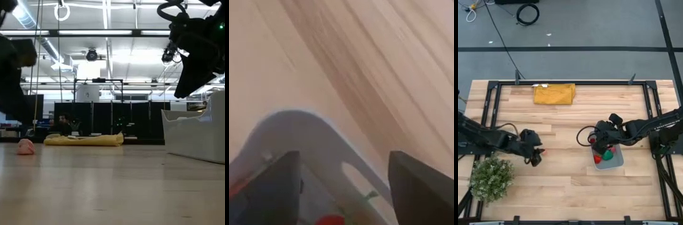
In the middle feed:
**What's the depth to the surface at (240, 173), in cm?**
16 cm

**What's the distance between the surface at (361, 70) and the pale plastic tupperware at (293, 129), in cm?**
11 cm

**Compute the depth of the pale plastic tupperware at (293, 129) in camera coordinates. [cm]**
15 cm

**Is the surface at (415, 201) or is the surface at (365, 130) the farther one from the camera?**
the surface at (365, 130)

